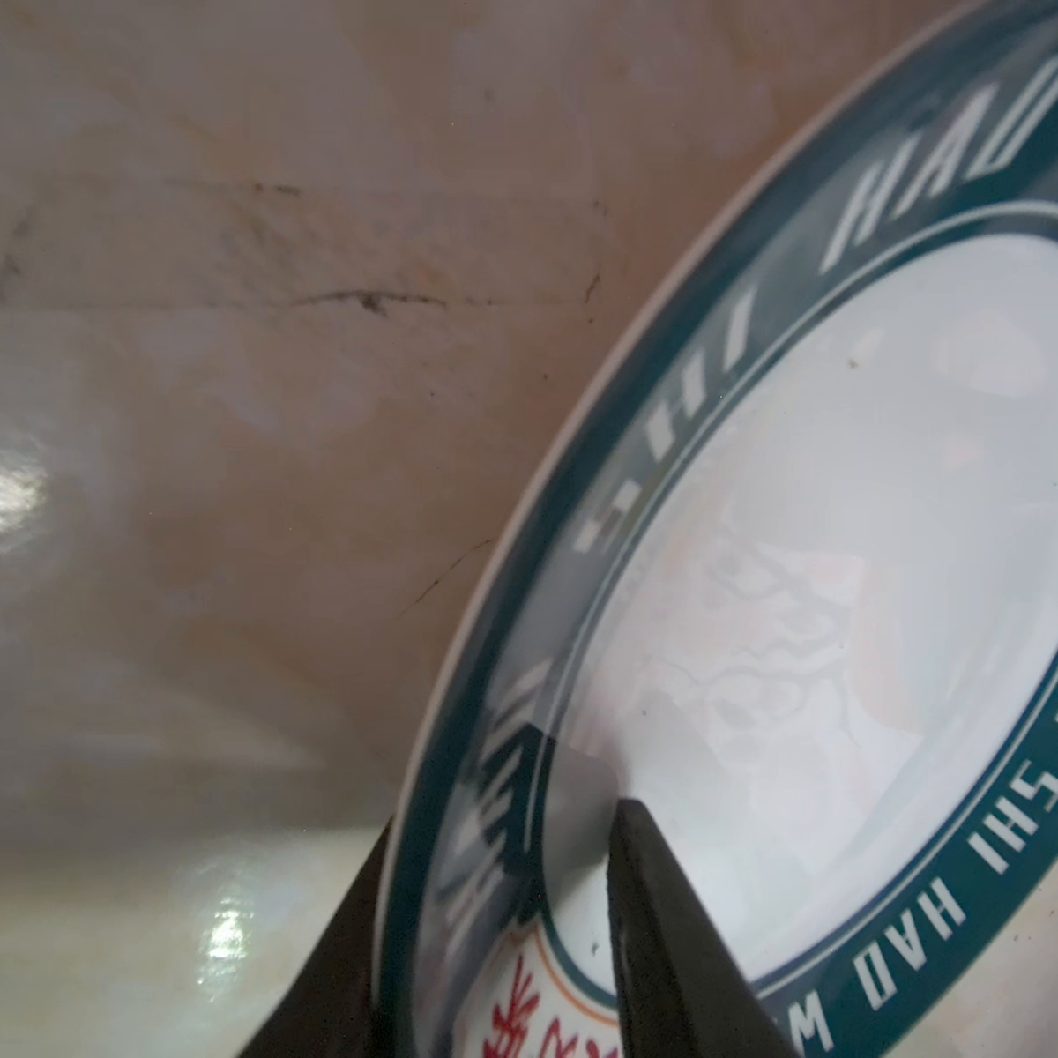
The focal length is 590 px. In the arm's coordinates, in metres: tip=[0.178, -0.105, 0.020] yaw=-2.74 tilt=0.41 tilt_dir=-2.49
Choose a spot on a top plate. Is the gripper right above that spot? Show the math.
Top plate: pixel (853, 582)
Spot straight below the gripper: (505, 846)
Gap right in the picture ~ 0.066 m
Gap up in the picture ~ 0.032 m
Picture right, in the arm's axes = (cos(yaw), sin(yaw)) = (cos(-2.74), sin(-2.74)) = (-0.920, -0.391)
Picture up, in the arm's axes = (-sin(yaw), cos(yaw)) = (0.391, -0.920)
Move = gap right * picture right + gap up * picture up = 0.066 * (-0.920, -0.391) + 0.032 * (0.391, -0.920) = (-0.048, -0.055) m
Target = tip + move = (0.178, -0.105) + (-0.048, -0.055) = (0.130, -0.160) m
Length of the move = sqrt((-0.048)**2 + (-0.055)**2) = 0.073 m
Lined up (within 0.02 m)? 0.073 >= 0.02, so no
